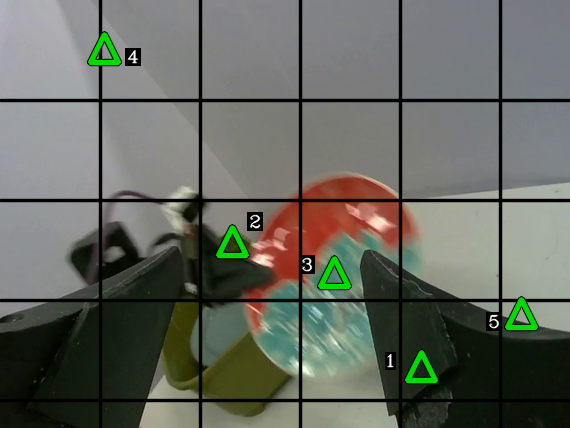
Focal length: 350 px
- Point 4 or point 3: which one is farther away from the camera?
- Point 4
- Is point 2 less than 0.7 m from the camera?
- Nope
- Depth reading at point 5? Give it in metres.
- 0.50 m
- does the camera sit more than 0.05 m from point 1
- Yep
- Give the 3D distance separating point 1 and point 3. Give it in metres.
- 0.28 m
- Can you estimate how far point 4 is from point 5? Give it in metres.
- 1.06 m
